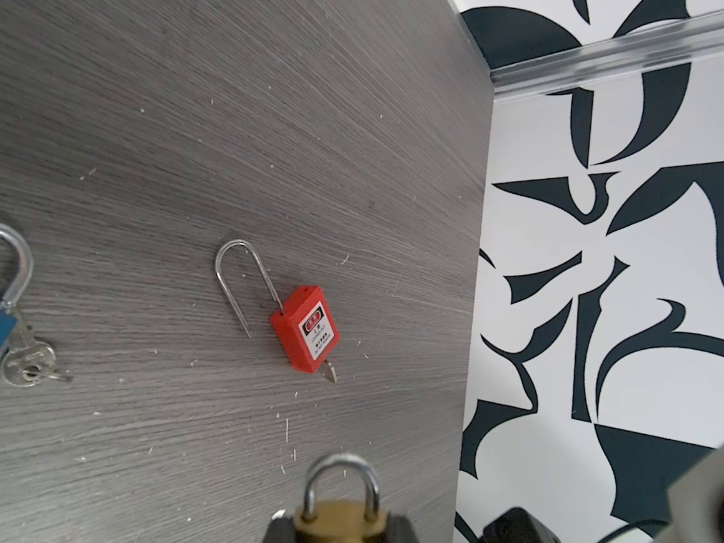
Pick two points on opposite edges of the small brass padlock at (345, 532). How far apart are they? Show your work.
Actual span ≈ 1.8 cm
Edges: (296, 532), (383, 532)
Apparent span = 383 − 296 = 87 px
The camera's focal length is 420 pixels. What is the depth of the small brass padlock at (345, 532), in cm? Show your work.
Depth = focal length × actual span ÷ apparent span = 420 × 1.8 ÷ 87 = 8.7 cm
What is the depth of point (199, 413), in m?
0.25
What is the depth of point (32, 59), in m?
0.17
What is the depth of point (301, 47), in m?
0.30
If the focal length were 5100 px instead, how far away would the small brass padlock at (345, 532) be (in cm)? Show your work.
Depth = focal length × actual span ÷ apparent span = 5100 × 1.8 ÷ 87 = 105.5 cm
